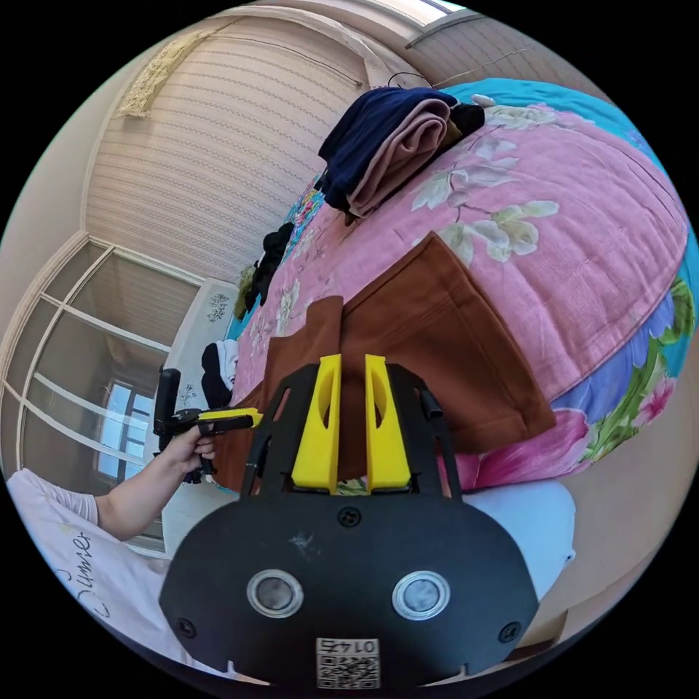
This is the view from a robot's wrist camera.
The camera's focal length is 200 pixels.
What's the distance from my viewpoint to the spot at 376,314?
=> 0.270 m
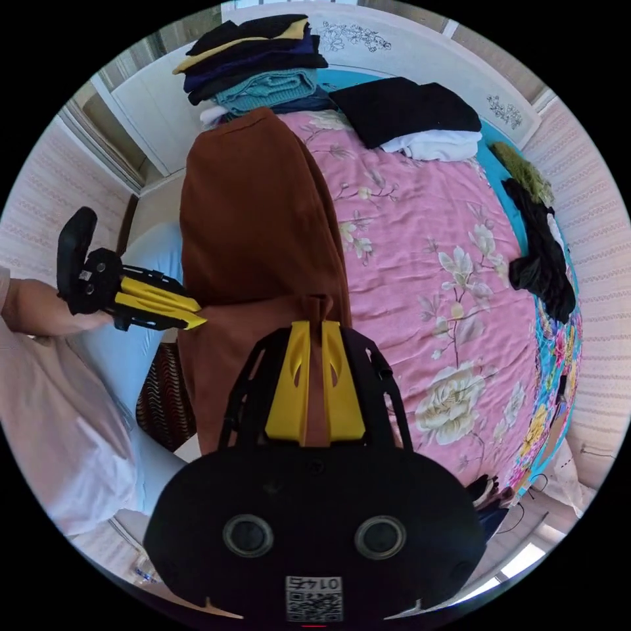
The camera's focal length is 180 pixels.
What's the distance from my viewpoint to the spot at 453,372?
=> 0.350 m
